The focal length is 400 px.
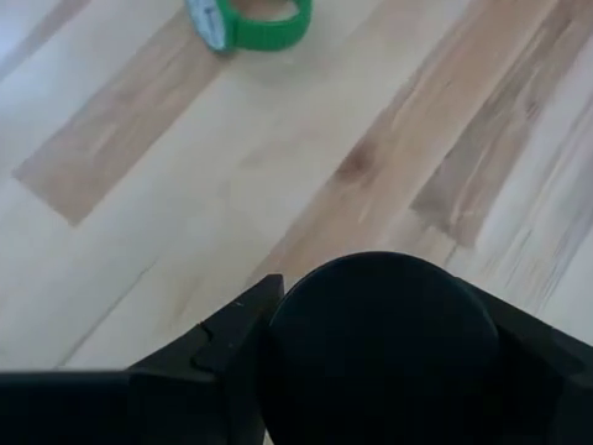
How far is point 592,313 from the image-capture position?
199mm

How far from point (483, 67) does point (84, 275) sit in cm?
25.0

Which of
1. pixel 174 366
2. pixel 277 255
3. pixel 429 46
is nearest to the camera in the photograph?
pixel 174 366

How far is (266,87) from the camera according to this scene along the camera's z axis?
23.1 cm

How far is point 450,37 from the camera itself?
23.7cm

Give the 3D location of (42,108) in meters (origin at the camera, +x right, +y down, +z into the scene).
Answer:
(-0.140, -0.063, 0.231)

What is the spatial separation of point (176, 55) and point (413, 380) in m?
0.23

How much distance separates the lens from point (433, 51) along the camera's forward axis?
0.23m

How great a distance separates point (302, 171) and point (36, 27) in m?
0.18

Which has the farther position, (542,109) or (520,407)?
(542,109)

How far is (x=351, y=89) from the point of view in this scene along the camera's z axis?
0.755ft

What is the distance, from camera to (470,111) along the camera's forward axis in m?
0.23

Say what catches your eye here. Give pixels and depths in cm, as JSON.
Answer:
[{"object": "black cylinder", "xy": [381, 333], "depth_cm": 7.3}]

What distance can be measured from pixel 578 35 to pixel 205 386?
0.969ft

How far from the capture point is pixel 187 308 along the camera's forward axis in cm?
20.5

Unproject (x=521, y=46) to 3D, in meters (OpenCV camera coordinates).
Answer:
(0.138, -0.108, 0.235)

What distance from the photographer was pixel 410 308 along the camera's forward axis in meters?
0.07

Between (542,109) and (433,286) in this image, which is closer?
(433,286)
